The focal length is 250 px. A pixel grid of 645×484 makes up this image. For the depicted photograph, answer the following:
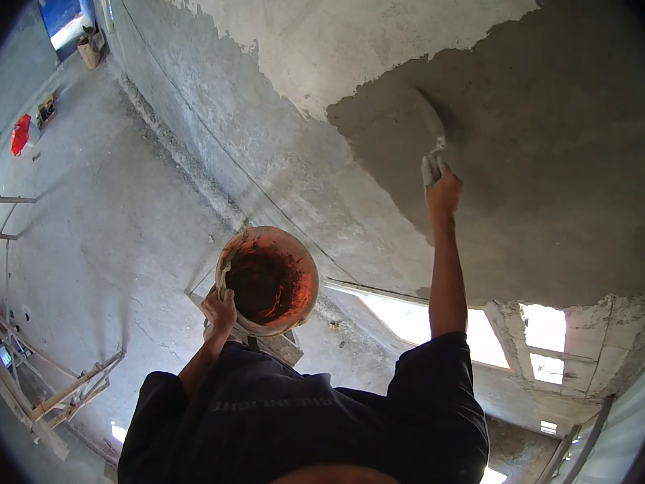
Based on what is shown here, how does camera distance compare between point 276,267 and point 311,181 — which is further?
point 311,181

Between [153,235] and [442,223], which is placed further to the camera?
[153,235]

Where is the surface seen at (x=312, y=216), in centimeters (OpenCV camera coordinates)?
(-5.4, -13.8, 132.6)

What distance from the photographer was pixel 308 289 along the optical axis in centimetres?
72.5

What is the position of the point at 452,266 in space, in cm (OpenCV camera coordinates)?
(23.8, 4.6, 41.0)

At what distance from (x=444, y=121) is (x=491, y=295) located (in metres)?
0.67

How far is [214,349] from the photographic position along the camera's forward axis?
0.46 meters

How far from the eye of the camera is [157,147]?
205.6cm

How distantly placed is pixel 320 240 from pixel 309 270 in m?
0.77

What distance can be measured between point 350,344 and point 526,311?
2509mm

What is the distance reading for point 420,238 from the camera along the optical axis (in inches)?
33.61

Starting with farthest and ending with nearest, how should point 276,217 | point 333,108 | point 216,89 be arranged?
1. point 276,217
2. point 216,89
3. point 333,108

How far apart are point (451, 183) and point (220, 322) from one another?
56.5cm

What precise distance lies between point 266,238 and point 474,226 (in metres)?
0.60

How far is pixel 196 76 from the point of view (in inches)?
37.53

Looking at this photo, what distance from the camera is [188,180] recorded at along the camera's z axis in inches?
90.25

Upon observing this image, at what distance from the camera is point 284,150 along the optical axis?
1.01m

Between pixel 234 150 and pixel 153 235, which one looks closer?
pixel 234 150

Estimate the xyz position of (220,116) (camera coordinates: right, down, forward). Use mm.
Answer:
(-554, -677, 1140)

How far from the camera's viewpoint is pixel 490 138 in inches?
15.06

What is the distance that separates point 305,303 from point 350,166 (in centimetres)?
46.5

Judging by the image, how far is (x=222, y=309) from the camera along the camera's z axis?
1.709 ft

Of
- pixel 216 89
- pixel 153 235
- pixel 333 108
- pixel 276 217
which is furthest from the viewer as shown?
pixel 153 235
